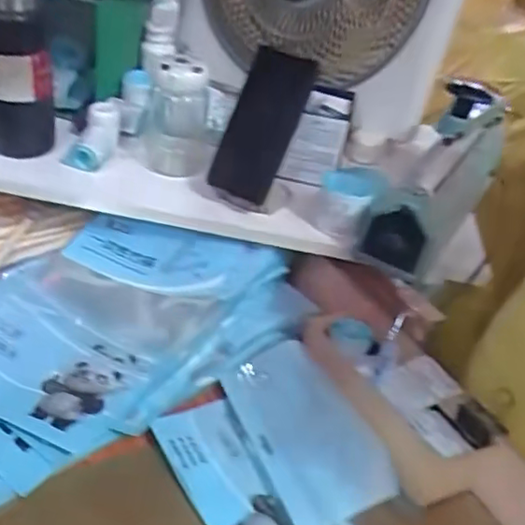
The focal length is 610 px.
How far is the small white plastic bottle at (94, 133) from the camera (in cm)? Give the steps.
Endpoints: (114, 100), (78, 169)
Physical size ≈ 9.8 cm
Size in the image = √((114 - 78)² + (169 - 100)²) = 78 px
Distance = focal length × physical size / size in the image = 610 × 9.8 / 78 = 76.6 cm
